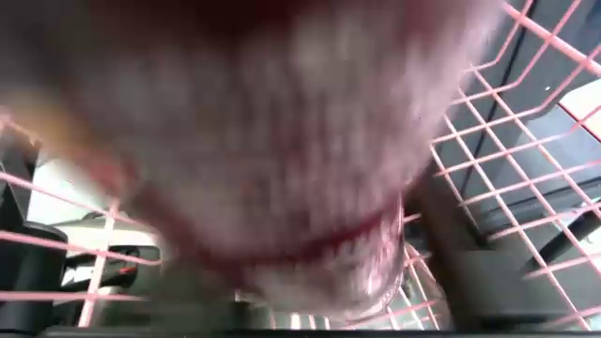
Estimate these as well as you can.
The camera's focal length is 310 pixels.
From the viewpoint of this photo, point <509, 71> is 32.3 cm away.
